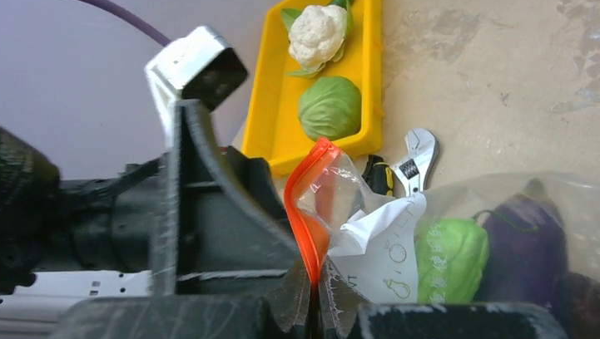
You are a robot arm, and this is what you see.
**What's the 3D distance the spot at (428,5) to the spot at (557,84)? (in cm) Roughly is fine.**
25 cm.

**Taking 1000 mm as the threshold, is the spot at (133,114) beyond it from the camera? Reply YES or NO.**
NO.

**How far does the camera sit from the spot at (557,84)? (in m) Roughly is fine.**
0.38 m.

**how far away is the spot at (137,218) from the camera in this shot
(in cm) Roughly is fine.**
20 cm.

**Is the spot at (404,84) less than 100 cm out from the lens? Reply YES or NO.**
YES.

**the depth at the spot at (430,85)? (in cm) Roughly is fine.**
49 cm.

